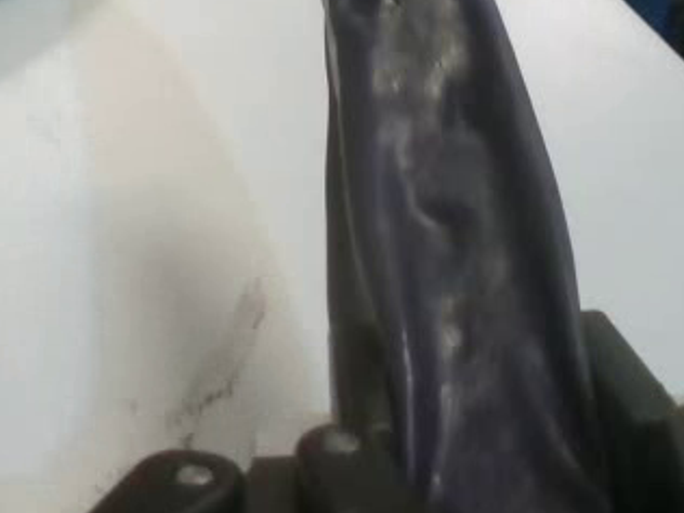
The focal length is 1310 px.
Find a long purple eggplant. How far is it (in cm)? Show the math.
Position in the image: (457, 351)
Endpoints: (327, 194), (547, 159)
Apparent span = sqrt((547 - 327)^2 + (194 - 159)^2) = 223 px
Actual span ≈ 3.0 cm
Distance from the camera = focal length * actual span / apparent span = 1310 * 3.0 / 223 = 17.6 cm
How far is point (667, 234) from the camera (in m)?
0.341
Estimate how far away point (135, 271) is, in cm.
29.8
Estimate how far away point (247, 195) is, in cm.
32.3
